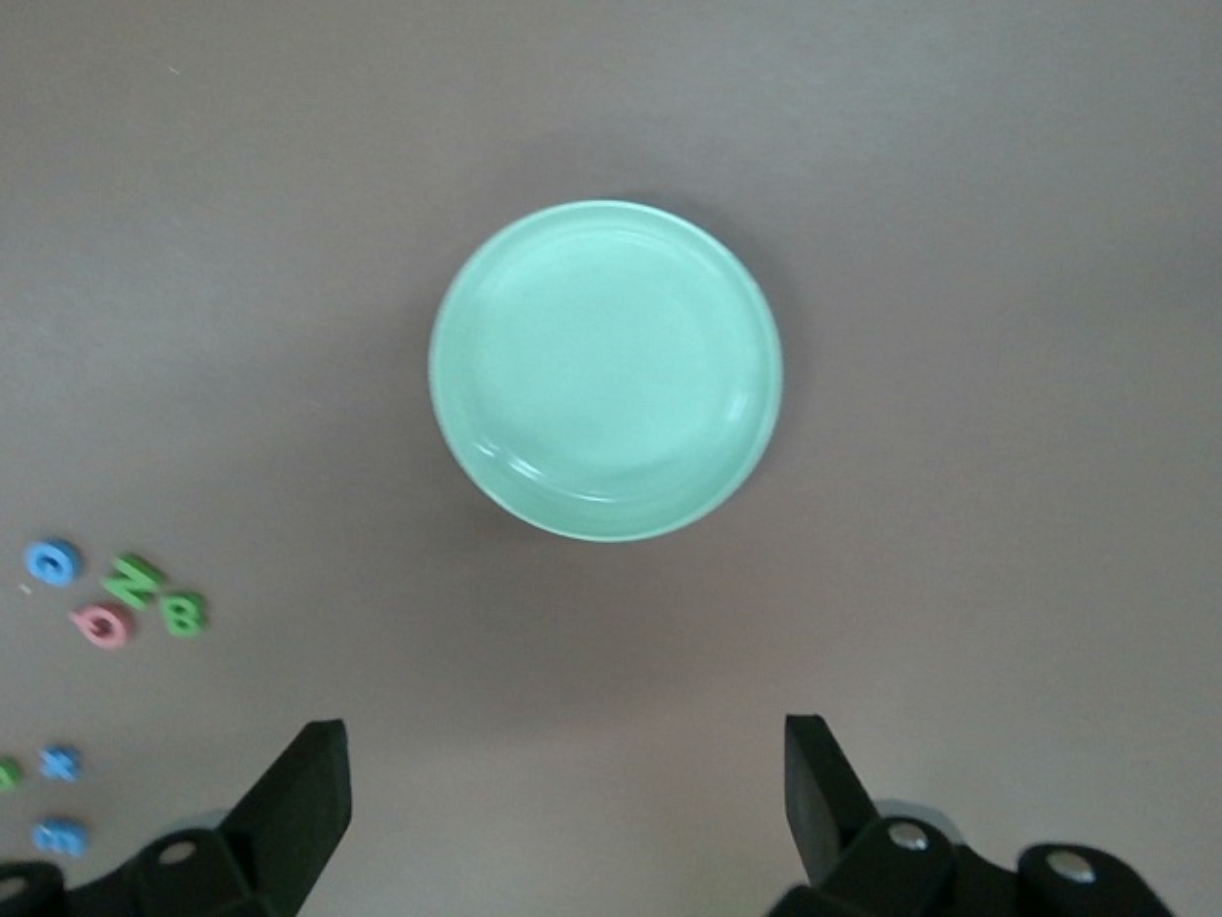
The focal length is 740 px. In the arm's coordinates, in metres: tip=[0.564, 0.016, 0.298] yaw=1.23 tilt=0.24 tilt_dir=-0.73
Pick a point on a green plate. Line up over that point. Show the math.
Green plate: pixel (606, 369)
Going straight down, the gripper lands at: (636, 397)
Offset right in the picture ~ -0.018 m
Offset up in the picture ~ 0.018 m
Picture right, in the arm's axes = (cos(yaw), sin(yaw)) = (cos(1.23), sin(1.23)) = (0.334, 0.942)
Picture up, in the arm's axes = (-sin(yaw), cos(yaw)) = (-0.942, 0.334)
Move = offset right * picture right + offset up * picture up = -0.018 * (0.334, 0.942) + 0.018 * (-0.942, 0.334) = (-0.023, -0.011) m
New position = tip + move = (0.564, 0.016) + (-0.023, -0.011) = (0.541, 0.005) m
Length of the move = sqrt((-0.023)**2 + (-0.011)**2) = 0.025 m
Lined up before moving (within 0.02 m)? 0.025 >= 0.02, so no
